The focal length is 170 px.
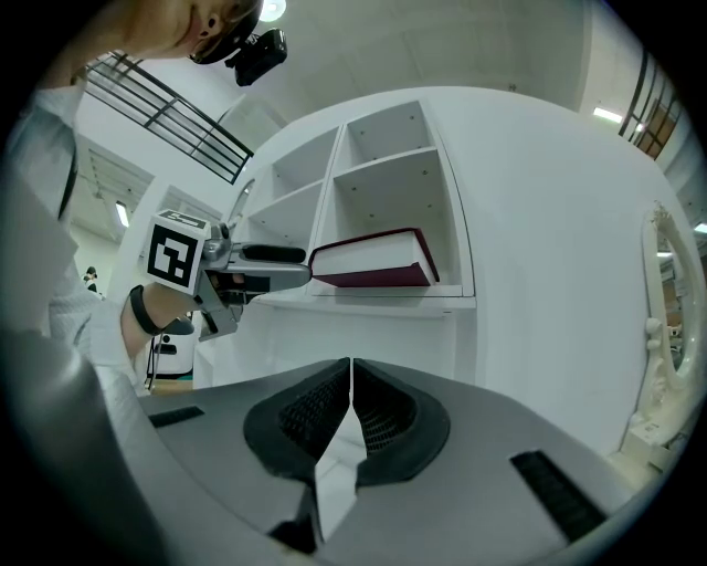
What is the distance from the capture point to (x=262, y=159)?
1.658 m

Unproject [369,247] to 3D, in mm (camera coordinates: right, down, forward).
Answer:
(18, -40, 199)

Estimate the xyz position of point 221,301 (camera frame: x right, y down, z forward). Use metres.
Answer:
(-0.141, 0.023, 0.149)

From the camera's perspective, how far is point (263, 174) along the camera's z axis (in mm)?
641

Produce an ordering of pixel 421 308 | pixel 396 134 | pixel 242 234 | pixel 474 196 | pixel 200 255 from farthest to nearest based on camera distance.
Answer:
pixel 242 234, pixel 396 134, pixel 474 196, pixel 421 308, pixel 200 255

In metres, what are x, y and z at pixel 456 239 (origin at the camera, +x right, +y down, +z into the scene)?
(0.156, -0.062, 0.228)

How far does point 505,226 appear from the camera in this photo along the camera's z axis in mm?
325

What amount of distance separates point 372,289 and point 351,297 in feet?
0.129

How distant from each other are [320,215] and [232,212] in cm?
65.5

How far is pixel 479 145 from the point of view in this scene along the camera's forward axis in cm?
37.8

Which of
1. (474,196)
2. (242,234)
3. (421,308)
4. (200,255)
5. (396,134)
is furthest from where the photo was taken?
(242,234)

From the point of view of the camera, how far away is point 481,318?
0.193 meters

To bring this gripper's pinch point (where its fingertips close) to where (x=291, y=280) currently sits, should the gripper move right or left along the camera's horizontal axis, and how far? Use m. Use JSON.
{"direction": "left", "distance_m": 0.067}

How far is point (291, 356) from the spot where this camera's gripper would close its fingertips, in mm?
603

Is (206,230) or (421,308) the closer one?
(206,230)

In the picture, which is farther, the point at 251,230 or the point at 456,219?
the point at 251,230

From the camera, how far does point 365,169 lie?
35.6cm

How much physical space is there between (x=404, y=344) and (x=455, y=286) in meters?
0.290

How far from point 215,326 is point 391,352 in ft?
1.378

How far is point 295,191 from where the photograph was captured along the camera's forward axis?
1.509ft

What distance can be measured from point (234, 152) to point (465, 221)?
3.242 m

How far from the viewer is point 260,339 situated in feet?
2.021

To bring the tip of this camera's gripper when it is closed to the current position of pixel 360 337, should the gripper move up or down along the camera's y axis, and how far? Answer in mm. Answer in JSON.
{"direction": "down", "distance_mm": 126}

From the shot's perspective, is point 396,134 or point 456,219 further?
point 396,134

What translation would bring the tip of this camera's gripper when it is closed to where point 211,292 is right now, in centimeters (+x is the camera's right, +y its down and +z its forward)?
(-13.8, -4.0, 3.2)

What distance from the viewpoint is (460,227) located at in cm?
21.7

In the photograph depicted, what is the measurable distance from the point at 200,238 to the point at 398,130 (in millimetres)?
670
